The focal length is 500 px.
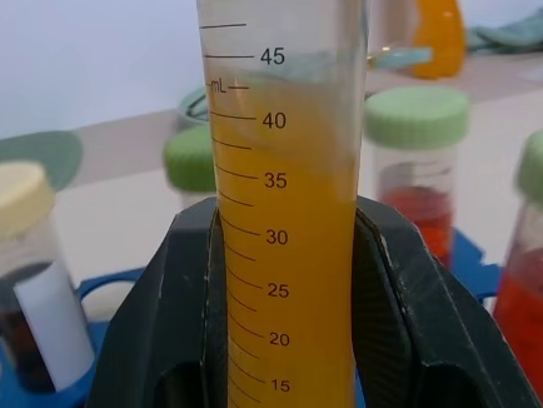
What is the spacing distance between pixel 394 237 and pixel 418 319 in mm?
17

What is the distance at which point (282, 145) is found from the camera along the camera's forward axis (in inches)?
2.98

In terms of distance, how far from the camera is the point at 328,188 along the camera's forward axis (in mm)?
79

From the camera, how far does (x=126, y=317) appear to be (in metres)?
0.07

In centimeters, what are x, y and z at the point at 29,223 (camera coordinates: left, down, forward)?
(7.5, 0.6, 14.9)

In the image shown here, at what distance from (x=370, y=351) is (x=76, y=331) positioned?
12.9 cm

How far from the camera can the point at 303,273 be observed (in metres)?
0.08

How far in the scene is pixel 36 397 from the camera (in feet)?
0.55

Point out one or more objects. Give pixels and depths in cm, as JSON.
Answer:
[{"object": "yellow tube", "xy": [280, 242], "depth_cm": 8.1}]

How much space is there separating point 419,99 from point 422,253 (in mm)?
106

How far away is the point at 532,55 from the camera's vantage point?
23.72 inches

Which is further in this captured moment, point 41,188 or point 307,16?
point 41,188

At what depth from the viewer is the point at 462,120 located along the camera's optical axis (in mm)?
163

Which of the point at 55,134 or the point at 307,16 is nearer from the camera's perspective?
the point at 307,16

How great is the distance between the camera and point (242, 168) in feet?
0.26

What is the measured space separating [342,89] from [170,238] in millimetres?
35

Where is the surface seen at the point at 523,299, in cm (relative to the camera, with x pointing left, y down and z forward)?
(-6.3, 2.4, 12.9)

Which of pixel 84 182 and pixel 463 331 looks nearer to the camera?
pixel 463 331
